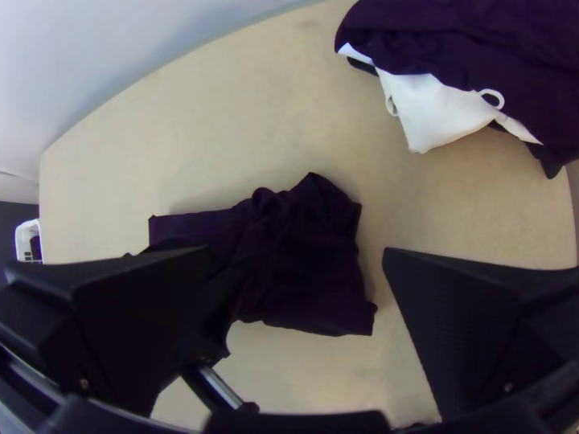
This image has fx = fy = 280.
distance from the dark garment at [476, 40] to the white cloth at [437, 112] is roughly 8.0 cm
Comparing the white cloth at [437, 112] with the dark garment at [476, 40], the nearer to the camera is the dark garment.
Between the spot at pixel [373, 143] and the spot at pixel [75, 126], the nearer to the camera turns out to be the spot at pixel [373, 143].
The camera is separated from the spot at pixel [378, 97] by 30.6 cm.
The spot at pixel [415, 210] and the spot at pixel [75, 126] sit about 76.7 cm from each other.
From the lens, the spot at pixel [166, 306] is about 7.7 cm away.
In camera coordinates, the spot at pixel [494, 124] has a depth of 24.9 cm.
